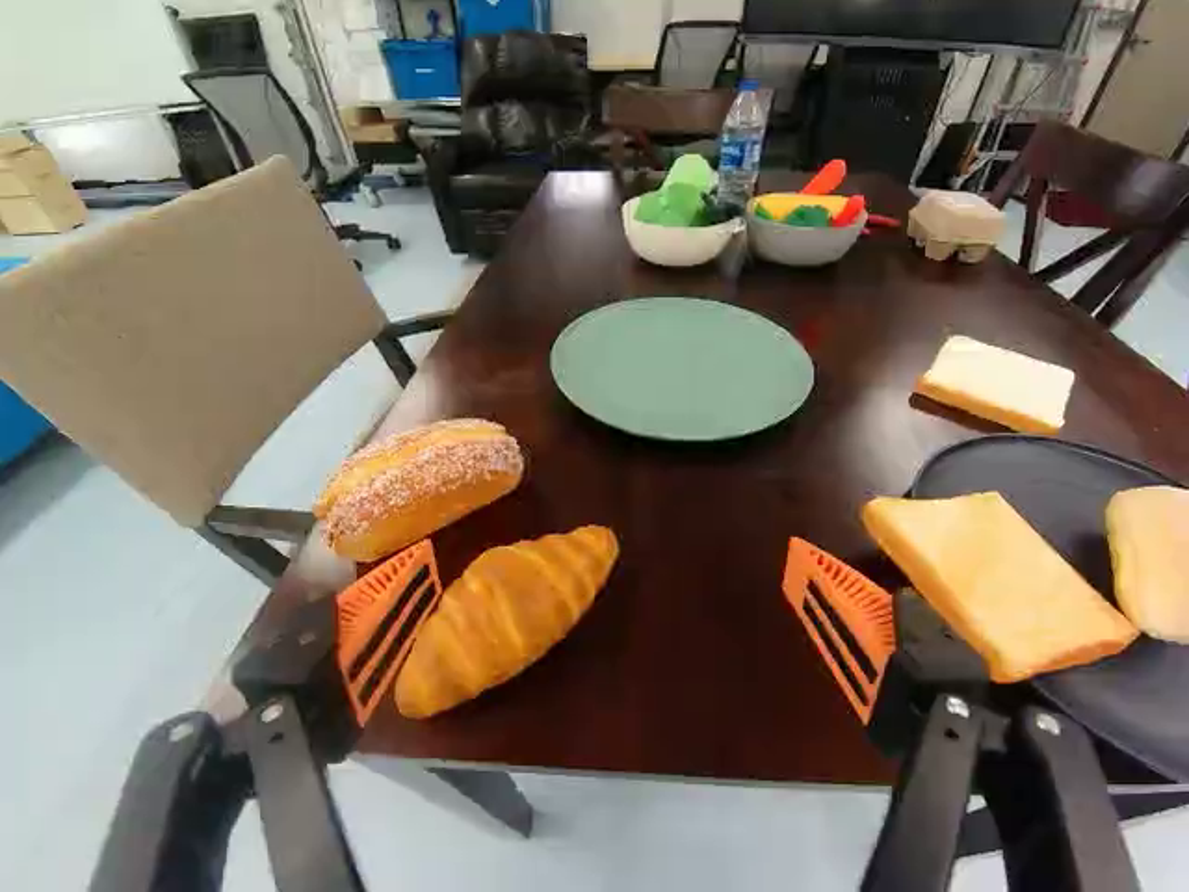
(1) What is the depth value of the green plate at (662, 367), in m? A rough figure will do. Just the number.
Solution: 0.44
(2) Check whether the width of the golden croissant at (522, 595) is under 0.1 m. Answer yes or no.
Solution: Yes
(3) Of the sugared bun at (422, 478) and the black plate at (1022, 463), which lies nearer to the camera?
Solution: sugared bun
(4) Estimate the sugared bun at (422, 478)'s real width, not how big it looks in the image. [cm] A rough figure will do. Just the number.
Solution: 7
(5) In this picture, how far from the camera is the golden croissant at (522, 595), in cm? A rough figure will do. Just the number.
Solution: 23
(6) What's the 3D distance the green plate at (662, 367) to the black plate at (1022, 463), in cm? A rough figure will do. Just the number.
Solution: 30
